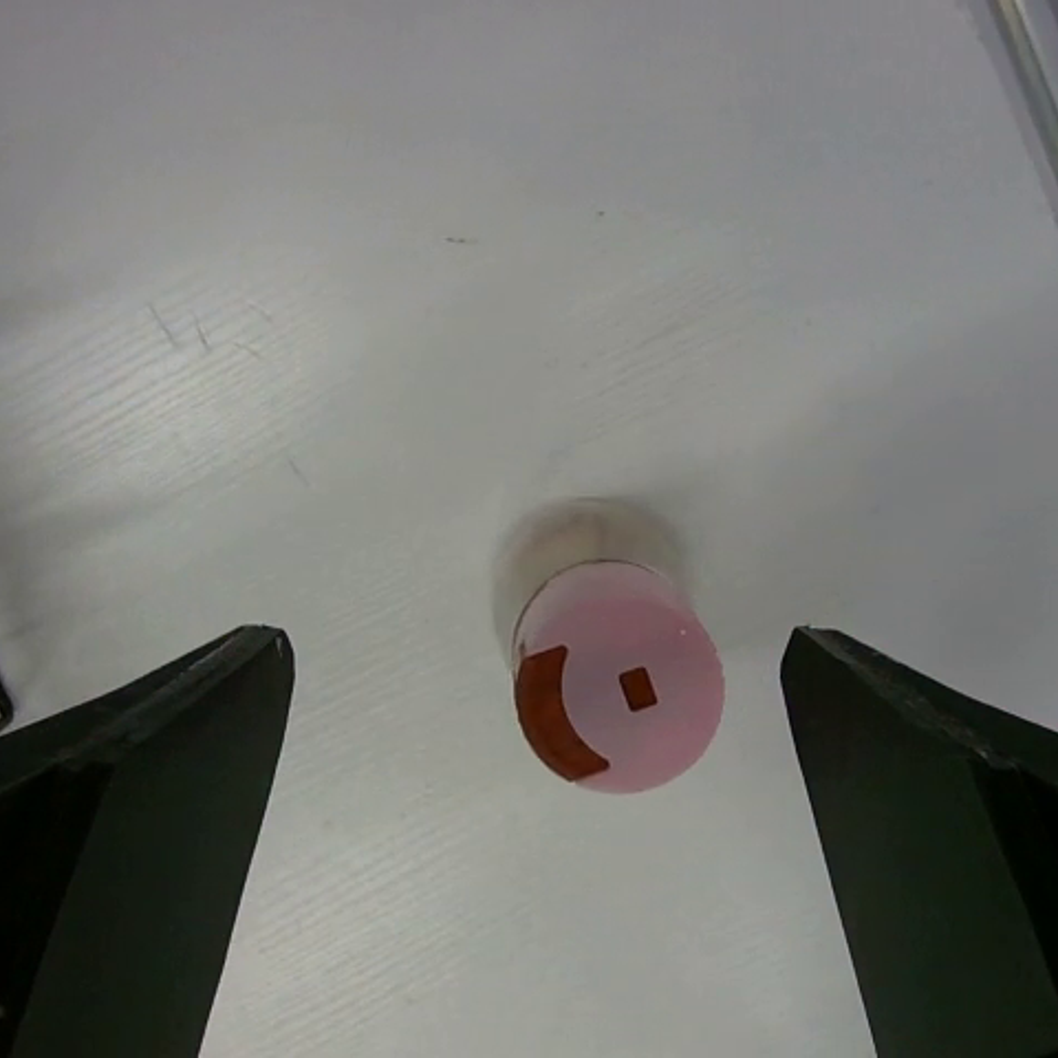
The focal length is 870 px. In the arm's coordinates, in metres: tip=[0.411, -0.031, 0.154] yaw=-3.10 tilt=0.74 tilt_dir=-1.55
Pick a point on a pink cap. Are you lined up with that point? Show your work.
Pink cap: pixel (618, 695)
Spot straight below the gripper: (533, 536)
Error right in the image ≈ 0.018 m
Error up in the image ≈ -0.022 m
Image right, in the arm's axes = (cos(yaw), sin(yaw)) = (cos(-3.10), sin(-3.10)) = (-0.999, -0.042)
Image up, in the arm's axes = (-sin(yaw), cos(yaw)) = (0.042, -0.999)
Move = error right × image right + error up × image up = 0.018 × (-0.999, -0.042) + (-0.022) × (0.042, -0.999) = (-0.019, 0.021) m
New position = tip + move = (0.411, -0.031) + (-0.019, 0.021) = (0.392, -0.010) m
Distance to move = √((-0.019)² + 0.021²) = 0.028 m
Lined up (within 0.02 m)? 0.028 ≥ 0.02, so no
